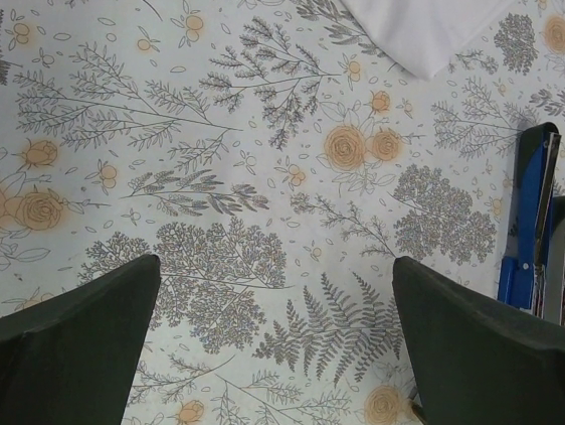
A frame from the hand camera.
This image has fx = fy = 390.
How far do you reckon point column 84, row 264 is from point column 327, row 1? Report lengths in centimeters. 28.7 cm
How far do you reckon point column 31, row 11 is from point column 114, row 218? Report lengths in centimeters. 15.1 cm
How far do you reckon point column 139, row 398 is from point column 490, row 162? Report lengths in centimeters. 38.2 cm
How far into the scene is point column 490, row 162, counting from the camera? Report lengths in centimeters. 39.1 cm
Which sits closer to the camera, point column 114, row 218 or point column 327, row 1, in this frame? point column 114, row 218
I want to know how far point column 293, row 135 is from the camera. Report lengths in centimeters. 32.5 cm
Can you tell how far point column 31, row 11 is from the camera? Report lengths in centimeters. 26.5 cm
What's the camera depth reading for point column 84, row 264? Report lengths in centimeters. 27.8 cm
